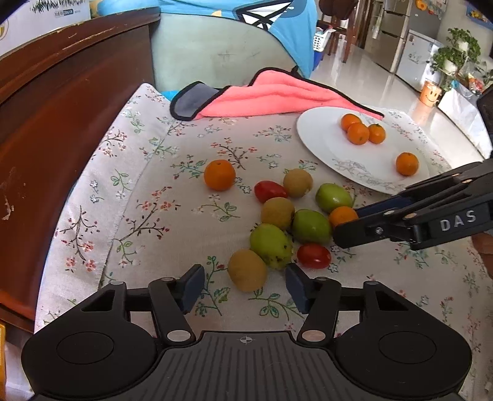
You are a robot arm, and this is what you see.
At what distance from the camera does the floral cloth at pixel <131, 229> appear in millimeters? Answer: ~187 millimeters
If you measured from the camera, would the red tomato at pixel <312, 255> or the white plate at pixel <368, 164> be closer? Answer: the red tomato
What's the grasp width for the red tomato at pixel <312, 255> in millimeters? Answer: ~19 millimeters
